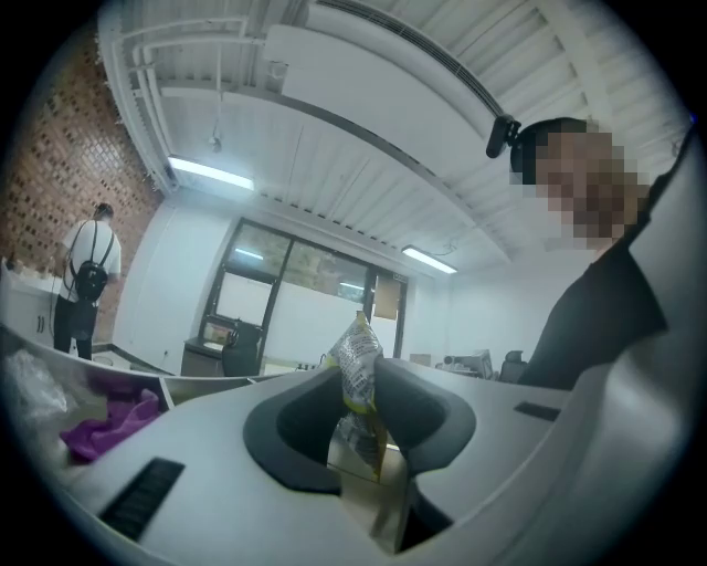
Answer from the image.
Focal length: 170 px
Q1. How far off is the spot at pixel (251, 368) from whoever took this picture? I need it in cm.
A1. roughly 102.0 cm

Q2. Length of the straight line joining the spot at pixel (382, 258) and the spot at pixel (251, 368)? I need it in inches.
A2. roughly 107.0 in

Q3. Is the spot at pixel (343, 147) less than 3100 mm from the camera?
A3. yes

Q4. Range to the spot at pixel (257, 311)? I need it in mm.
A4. roughly 2268 mm

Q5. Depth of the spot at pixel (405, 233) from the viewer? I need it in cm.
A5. roughly 259.8 cm

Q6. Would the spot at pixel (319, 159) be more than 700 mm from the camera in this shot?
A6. yes

